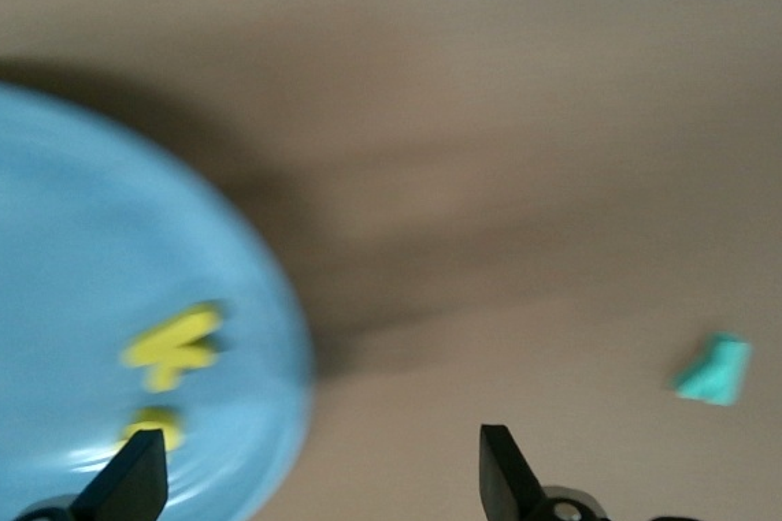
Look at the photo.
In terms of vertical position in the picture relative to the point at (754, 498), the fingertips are further up.
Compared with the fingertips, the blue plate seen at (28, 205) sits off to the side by 0.091 m left.
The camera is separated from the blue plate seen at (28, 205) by 0.161 m.
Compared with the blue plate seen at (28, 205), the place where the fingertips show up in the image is lower.
